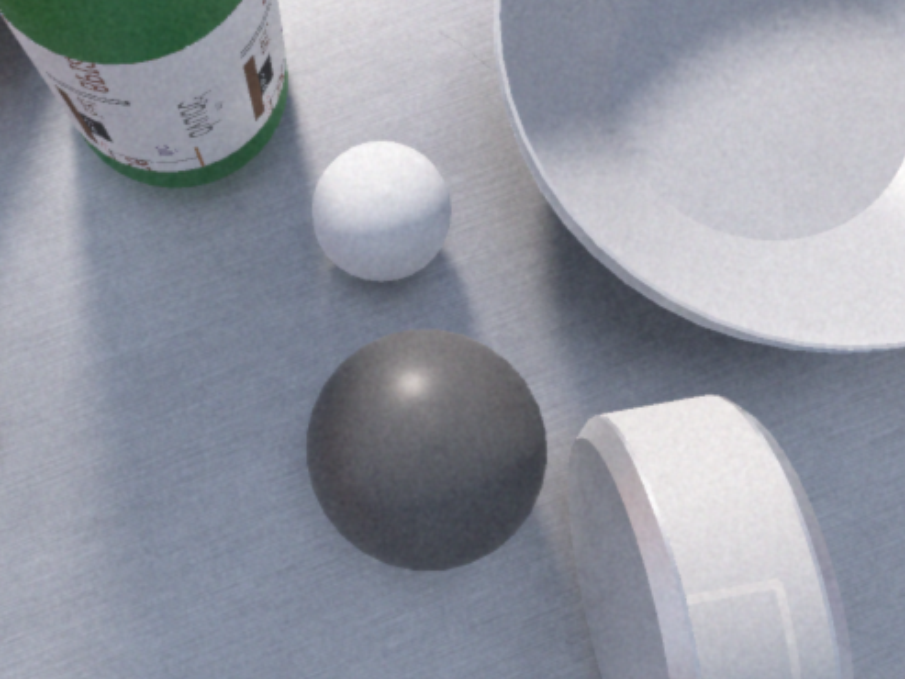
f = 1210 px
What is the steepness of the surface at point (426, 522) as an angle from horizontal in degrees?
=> 37°
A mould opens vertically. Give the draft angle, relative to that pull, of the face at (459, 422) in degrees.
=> 78°
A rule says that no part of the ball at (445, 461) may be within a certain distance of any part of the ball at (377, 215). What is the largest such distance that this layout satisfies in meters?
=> 0.017 metres
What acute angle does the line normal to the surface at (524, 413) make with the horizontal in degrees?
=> 37°
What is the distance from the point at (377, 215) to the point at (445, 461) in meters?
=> 0.065 metres
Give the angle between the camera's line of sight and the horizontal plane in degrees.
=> 79°
